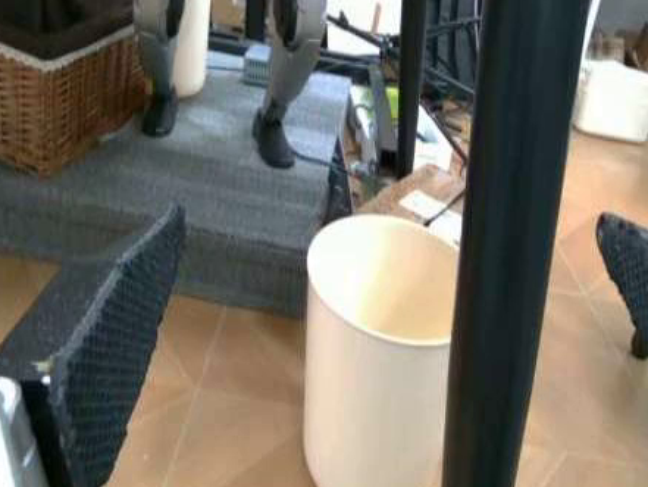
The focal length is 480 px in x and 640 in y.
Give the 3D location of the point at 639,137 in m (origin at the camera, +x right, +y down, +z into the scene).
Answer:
(1.398, -0.350, 2.036)

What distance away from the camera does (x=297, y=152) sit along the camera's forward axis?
117.8 cm

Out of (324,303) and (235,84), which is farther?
(235,84)

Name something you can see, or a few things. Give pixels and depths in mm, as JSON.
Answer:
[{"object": "wicker basket", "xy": [6, 52], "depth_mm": 863}]

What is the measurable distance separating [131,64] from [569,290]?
44.49 inches

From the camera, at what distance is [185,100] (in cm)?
135.6

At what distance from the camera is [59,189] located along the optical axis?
0.928 m

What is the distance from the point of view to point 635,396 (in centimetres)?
88.8

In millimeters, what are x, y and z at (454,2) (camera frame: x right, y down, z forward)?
(587, -811, 2083)

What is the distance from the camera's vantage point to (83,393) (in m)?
0.079

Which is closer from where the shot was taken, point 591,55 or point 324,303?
point 324,303

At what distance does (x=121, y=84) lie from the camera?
1131 mm

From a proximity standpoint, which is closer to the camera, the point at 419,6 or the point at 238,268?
the point at 419,6

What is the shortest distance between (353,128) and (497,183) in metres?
1.434

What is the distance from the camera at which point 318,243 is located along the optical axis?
61.8 centimetres

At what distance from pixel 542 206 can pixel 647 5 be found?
2595 mm

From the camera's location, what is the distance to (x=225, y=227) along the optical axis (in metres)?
0.907

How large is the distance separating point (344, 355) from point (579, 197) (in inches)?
50.90
